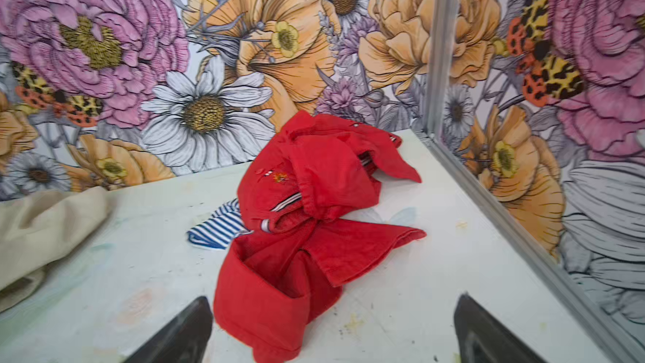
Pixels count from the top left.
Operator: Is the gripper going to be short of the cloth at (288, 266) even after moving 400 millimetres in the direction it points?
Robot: no
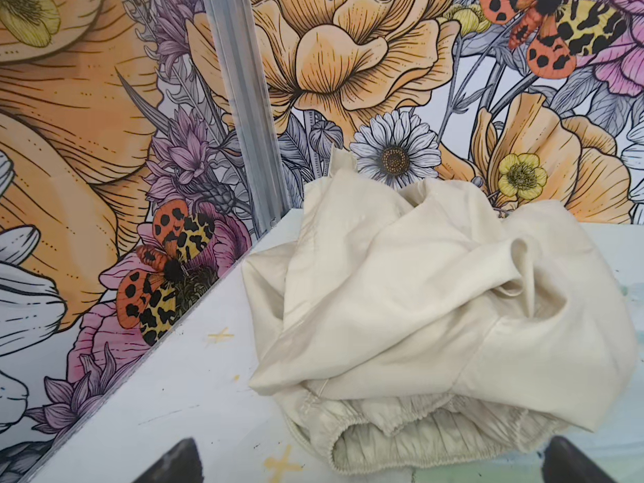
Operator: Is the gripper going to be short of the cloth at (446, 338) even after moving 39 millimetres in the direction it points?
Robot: yes
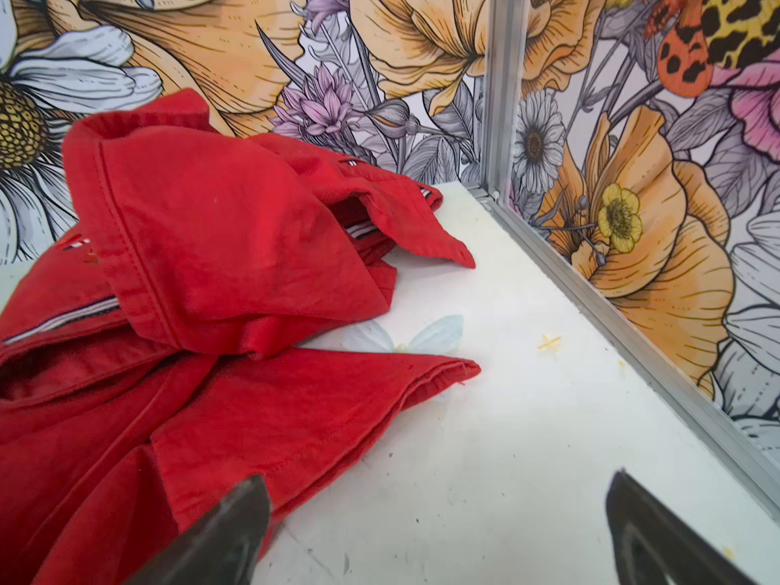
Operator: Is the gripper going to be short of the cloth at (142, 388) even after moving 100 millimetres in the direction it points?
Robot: no
